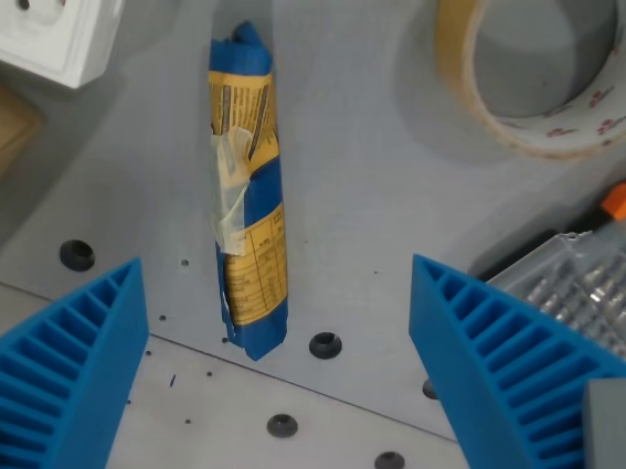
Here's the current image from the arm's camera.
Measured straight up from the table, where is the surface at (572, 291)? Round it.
About 0.02 meters

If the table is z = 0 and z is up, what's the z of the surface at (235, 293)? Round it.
About 0.04 meters

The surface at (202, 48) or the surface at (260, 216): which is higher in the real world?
The surface at (260, 216)

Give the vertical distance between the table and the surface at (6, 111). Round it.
About 0.03 meters

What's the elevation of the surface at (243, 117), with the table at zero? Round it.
About 0.03 meters

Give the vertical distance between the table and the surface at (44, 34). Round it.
About 0.05 meters

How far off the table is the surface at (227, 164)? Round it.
About 0.04 meters

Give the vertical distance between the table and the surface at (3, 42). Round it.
About 0.05 meters

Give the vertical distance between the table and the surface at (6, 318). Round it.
About 0.00 meters

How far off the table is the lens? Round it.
About 0.31 meters

